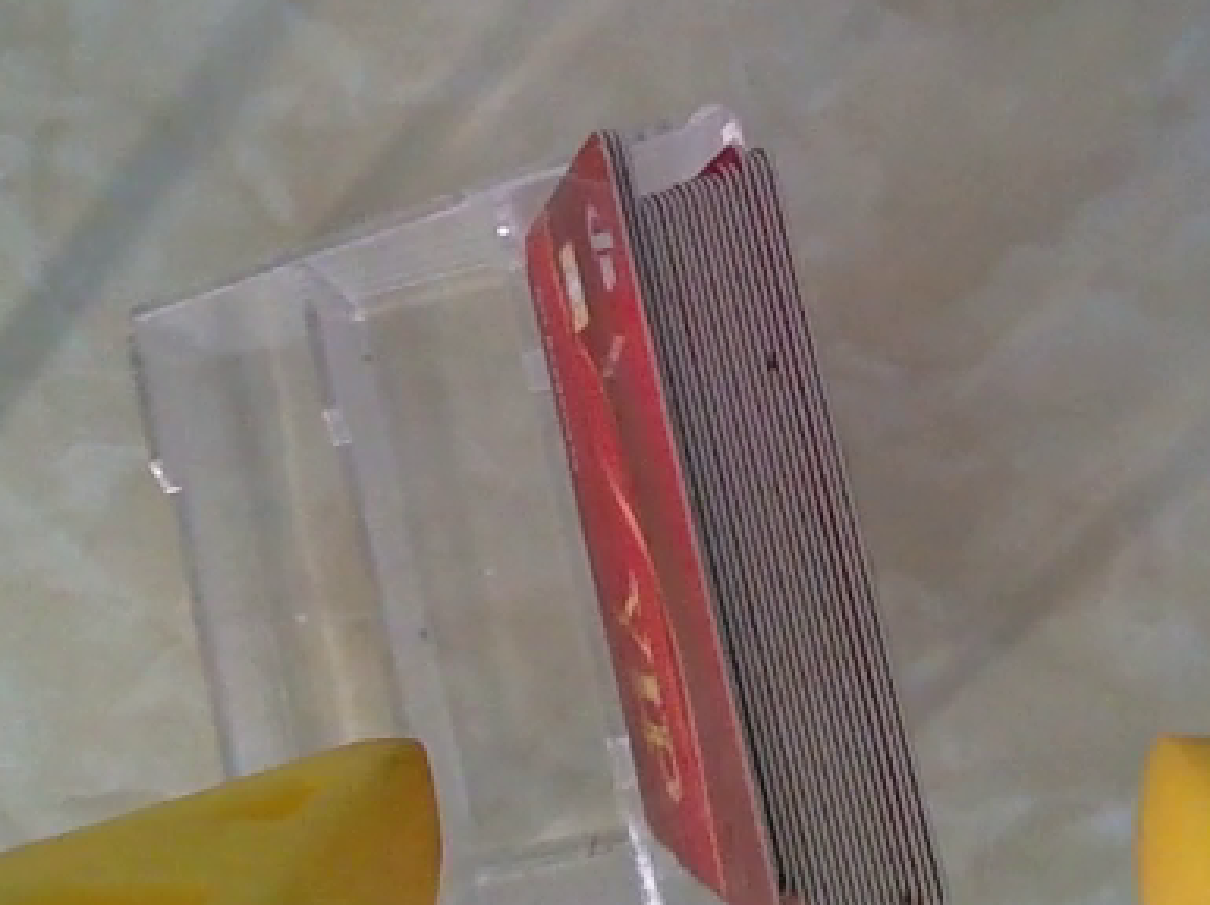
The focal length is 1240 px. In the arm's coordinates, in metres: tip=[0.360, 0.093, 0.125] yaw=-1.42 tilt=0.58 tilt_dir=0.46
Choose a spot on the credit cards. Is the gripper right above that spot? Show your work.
Credit cards: pixel (715, 545)
Going straight down, the gripper lands at: (851, 709)
Error right in the picture ≈ -0.014 m
Error up in the picture ≈ 0.017 m
Picture right, in the arm's axes = (cos(yaw), sin(yaw)) = (cos(-1.42), sin(-1.42)) = (0.150, -0.989)
Picture up, in the arm's axes = (-sin(yaw), cos(yaw)) = (0.989, 0.150)
Move = error right · picture right + error up · picture up = -0.014 · (0.150, -0.989) + 0.017 · (0.989, 0.150) = (0.015, 0.016) m
New position = tip + move = (0.360, 0.093) + (0.015, 0.016) = (0.375, 0.109) m
Length of the move = √(0.015² + 0.016²) = 0.022 m
Lined up (within 0.02 m)? 0.022 ≥ 0.02, so no
